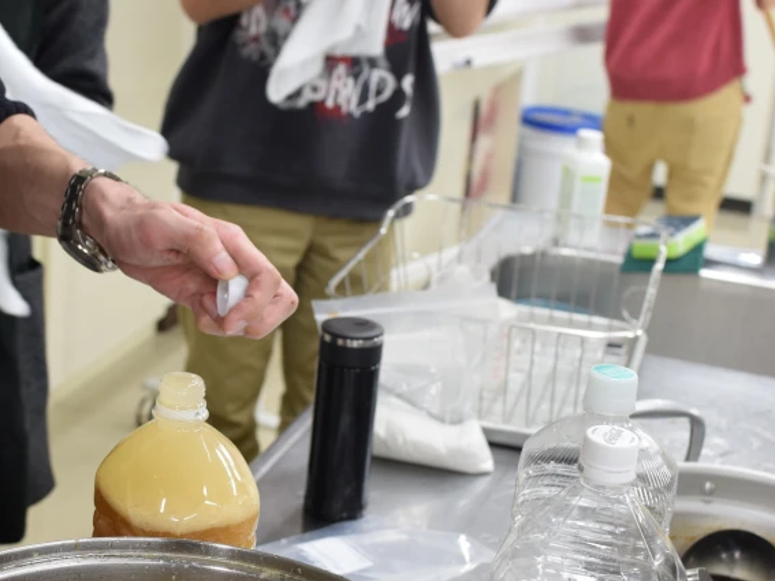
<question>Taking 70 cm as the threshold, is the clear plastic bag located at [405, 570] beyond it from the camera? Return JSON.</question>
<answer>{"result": true}</answer>
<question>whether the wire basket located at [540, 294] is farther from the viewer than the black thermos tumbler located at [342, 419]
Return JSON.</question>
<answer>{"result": true}</answer>
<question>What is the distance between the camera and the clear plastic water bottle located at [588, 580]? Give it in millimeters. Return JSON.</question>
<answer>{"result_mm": 1487}</answer>
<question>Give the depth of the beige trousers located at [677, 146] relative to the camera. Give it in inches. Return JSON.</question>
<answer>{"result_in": 152.7}</answer>
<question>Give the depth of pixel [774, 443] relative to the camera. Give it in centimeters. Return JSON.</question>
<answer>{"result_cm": 203.2}</answer>
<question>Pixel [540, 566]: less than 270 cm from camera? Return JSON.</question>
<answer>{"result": true}</answer>
